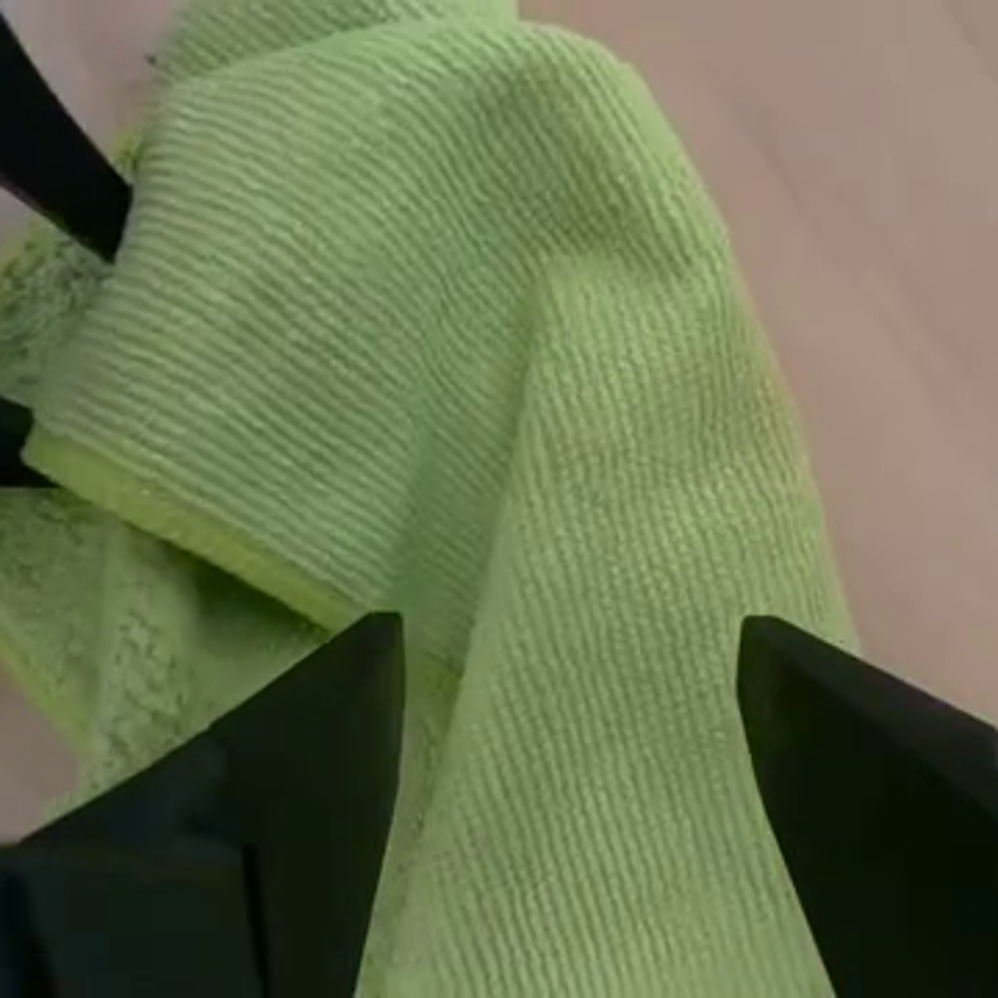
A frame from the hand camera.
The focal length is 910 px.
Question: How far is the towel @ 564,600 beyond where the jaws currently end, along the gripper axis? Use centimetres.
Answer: Approx. 2.0 cm.

